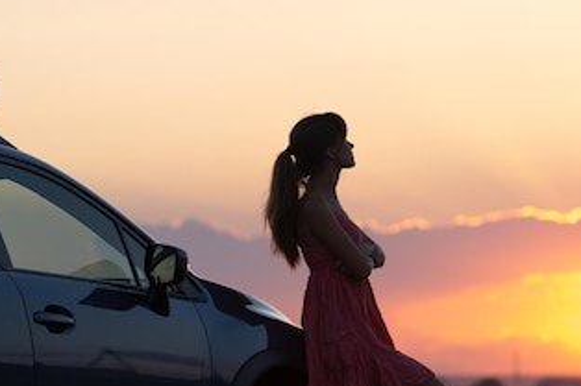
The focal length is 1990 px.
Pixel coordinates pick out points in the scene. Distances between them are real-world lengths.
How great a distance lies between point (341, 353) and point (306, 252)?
63cm

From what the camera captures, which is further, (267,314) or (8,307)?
(267,314)

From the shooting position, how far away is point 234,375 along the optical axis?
923 cm

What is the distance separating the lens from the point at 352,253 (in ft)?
32.2

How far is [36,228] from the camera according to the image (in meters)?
8.59

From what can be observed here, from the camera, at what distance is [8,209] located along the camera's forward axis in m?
8.45

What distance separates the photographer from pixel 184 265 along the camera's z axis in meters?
8.81

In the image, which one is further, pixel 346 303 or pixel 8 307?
pixel 346 303

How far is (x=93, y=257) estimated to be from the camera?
882 centimetres

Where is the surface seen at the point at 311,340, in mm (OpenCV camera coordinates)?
(105, 731, 9818)

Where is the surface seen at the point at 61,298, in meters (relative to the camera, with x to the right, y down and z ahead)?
(-0.97, 0.45, 8.41)

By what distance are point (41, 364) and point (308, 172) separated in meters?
2.29

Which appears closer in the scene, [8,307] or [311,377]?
[8,307]

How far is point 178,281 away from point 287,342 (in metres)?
1.04

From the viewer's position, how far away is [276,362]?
954 cm

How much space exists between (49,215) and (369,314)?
1.99m

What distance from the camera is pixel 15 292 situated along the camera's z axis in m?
8.18

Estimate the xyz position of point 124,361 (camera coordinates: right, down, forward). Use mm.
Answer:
(-723, 735, 8643)

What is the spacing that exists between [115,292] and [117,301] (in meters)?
0.05

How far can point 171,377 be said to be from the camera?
889cm

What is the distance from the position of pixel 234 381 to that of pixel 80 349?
3.44 feet
